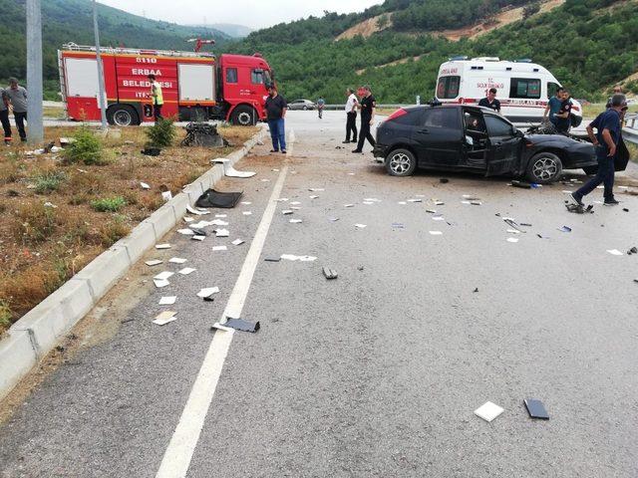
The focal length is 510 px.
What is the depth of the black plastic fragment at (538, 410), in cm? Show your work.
Endpoints: (524, 399), (549, 419)
Real span ≈ 19.1 cm
Apparent span = √((549 − 524)² + (419 − 399)²) = 32 px
Depth = focal length × real span / apparent span = 510 × 19.1 / 32 = 304.4 cm
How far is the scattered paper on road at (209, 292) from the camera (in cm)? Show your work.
Endpoints: (196, 294), (219, 289)
Real span ≈ 21.1 cm
Apparent span = √((219 − 196)² + (294 − 289)²) = 24 px
Depth = focal length × real span / apparent span = 510 × 21.1 / 24 = 448.4 cm
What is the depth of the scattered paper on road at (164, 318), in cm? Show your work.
Endpoints: (152, 322), (176, 312)
Real span ≈ 21.2 cm
Apparent span = √((176 − 152)² + (322 − 312)²) = 26 px
Depth = focal length × real span / apparent span = 510 × 21.2 / 26 = 415.8 cm
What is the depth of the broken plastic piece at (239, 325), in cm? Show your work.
Endpoints: (224, 322), (260, 327)
Real span ≈ 28.9 cm
Apparent span = √((260 − 224)² + (327 − 322)²) = 36 px
Depth = focal length × real span / apparent span = 510 × 28.9 / 36 = 409.4 cm
